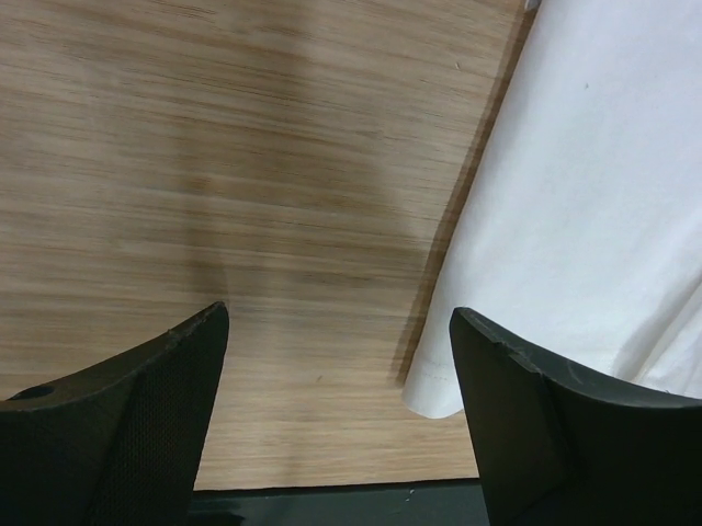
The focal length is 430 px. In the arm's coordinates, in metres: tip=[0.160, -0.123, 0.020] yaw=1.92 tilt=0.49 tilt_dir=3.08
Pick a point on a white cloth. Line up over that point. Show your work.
White cloth: at (576, 249)
Going straight down, the gripper lands at: (335, 301)
Gap right in the picture ≈ 0.098 m
Gap up in the picture ≈ 0.012 m
Picture right, in the arm's axes = (cos(yaw), sin(yaw)) = (cos(1.92), sin(1.92)) = (-0.342, 0.940)
Picture up, in the arm's axes = (-sin(yaw), cos(yaw)) = (-0.940, -0.342)
Move = gap right * picture right + gap up * picture up = 0.098 * (-0.342, 0.940) + 0.012 * (-0.940, -0.342) = (-0.045, 0.088) m
Target = tip + move = (0.160, -0.123) + (-0.045, 0.088) = (0.115, -0.035) m
Length of the move = sqrt((-0.045)^2 + 0.088^2) = 0.099 m
Lined up to begin with (within 0.02 m)? 0.099 >= 0.02, so no
